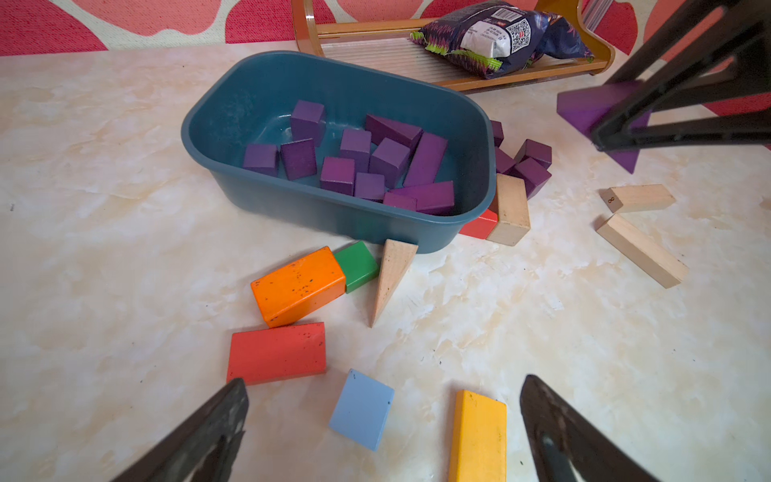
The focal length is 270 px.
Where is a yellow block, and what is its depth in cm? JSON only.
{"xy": [479, 438], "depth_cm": 16.4}
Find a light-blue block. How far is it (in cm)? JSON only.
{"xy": [362, 408], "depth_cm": 15.2}
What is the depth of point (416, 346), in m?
0.202
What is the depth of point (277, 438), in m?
0.164
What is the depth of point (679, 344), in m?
0.229
